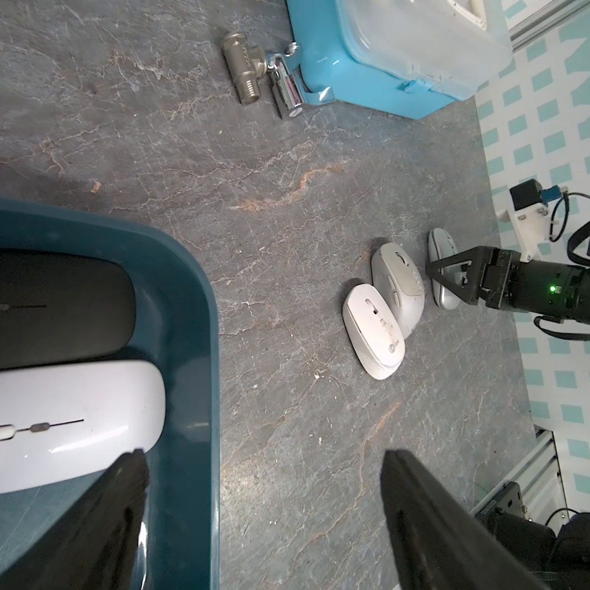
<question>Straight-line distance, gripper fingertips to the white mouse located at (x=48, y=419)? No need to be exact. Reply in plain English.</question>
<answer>Looks like 138 millimeters.</answer>
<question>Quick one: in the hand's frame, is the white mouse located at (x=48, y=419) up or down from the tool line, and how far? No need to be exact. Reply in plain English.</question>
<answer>Move 50 millimeters down.</answer>
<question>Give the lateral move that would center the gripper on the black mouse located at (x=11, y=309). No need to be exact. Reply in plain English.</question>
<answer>Probably 131 millimeters left.</answer>
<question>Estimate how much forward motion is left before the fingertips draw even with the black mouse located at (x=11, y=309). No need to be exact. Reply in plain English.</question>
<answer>88 millimeters in the pointing direction.</answer>
